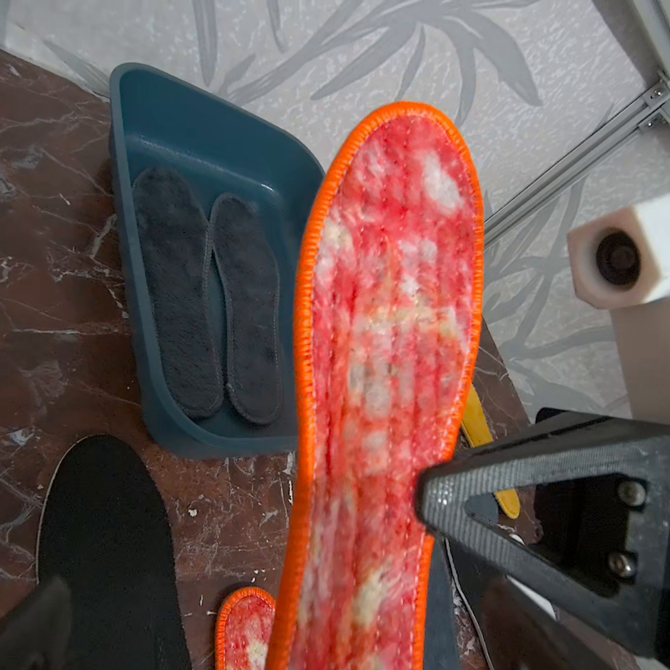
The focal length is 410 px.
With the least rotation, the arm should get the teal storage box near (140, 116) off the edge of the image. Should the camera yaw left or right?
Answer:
right
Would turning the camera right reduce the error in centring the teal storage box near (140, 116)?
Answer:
no
